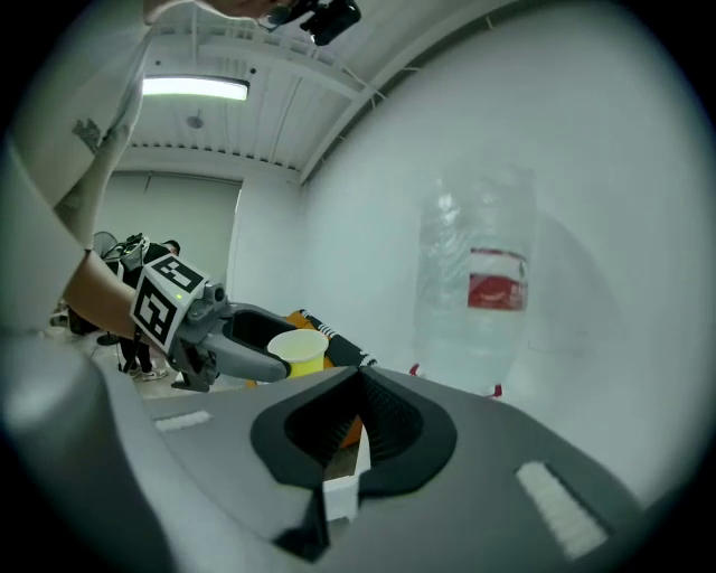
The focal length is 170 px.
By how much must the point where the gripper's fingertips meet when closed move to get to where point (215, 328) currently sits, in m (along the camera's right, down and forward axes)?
(-0.157, -0.003, 0.047)

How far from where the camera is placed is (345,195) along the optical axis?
143.6 centimetres

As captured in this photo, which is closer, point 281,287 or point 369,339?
point 369,339

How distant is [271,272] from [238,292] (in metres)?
0.589

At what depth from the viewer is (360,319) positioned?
3.666 feet

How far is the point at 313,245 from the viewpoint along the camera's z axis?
199.3cm

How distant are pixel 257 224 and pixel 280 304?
52.10 inches

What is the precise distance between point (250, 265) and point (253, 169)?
1.590 metres

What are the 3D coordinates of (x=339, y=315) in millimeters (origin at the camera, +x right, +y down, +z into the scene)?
(-173, 248, 1353)

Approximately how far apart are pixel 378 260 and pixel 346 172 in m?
1.066

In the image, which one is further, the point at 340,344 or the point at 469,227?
the point at 340,344

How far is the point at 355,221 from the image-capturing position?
1263 mm

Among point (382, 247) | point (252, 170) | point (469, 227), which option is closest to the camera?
point (469, 227)

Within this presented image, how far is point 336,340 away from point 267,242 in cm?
203.3

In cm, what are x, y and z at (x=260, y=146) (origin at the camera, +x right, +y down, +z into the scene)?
(-145.4, -200.2, 182.2)

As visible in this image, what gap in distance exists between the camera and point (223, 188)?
2.133 m

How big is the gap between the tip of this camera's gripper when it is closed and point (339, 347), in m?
1.157

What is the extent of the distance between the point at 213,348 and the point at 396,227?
924 mm

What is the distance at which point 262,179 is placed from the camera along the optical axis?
229.0 cm

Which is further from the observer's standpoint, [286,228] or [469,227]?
[286,228]

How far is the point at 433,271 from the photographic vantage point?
32.4 cm

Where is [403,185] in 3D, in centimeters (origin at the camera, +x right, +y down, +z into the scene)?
(24.1, -56.3, 86.5)

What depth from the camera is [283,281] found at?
255.4 cm

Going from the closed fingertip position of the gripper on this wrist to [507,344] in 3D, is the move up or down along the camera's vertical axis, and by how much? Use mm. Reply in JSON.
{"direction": "down", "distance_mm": 56}

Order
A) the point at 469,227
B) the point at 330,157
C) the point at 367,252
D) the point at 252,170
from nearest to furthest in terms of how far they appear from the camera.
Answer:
the point at 469,227
the point at 367,252
the point at 330,157
the point at 252,170

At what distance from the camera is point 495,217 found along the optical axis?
237mm

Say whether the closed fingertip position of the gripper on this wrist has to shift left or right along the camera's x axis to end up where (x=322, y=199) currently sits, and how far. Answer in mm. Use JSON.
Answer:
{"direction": "left", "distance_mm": 453}
